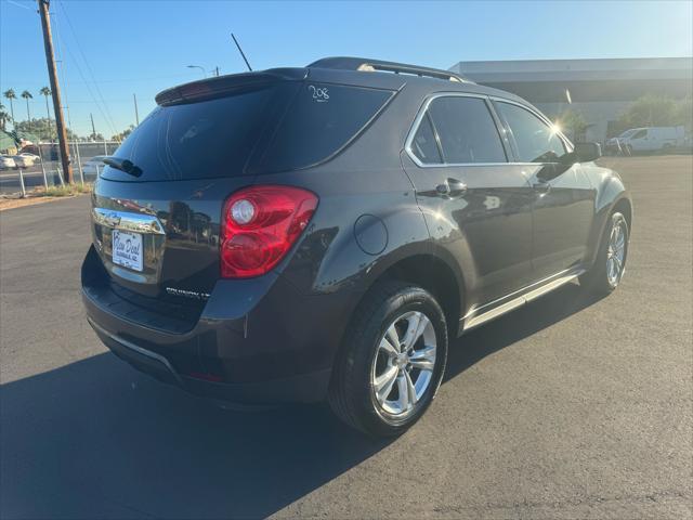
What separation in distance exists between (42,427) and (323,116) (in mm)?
2402

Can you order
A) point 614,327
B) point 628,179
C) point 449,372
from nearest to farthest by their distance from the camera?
point 449,372
point 614,327
point 628,179

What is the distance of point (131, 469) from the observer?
2611 millimetres

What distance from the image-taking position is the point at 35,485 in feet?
8.25

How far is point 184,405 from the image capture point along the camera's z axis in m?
3.23

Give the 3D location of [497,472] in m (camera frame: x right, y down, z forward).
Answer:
(0.73, 1.03, 2.51)

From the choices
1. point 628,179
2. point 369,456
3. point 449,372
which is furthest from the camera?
point 628,179

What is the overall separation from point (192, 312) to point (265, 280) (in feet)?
1.43

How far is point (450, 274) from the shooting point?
9.80 ft

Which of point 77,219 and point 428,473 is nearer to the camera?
point 428,473

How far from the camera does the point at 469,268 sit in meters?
3.08

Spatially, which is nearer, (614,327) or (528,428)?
(528,428)

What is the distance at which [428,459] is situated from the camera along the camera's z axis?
8.66 ft

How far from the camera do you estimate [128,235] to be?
2680 mm

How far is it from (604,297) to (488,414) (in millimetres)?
2696

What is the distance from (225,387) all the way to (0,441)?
1.62m

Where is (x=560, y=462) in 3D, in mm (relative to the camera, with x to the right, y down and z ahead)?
(1063, 1003, 2584)

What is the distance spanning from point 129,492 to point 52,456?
61 centimetres

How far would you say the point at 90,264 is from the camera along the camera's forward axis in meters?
3.17

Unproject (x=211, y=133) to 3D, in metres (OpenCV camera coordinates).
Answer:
(-0.66, -0.62, 2.55)

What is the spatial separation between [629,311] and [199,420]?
12.5ft

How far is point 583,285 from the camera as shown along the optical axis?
5.09 metres

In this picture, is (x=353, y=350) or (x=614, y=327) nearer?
(x=353, y=350)
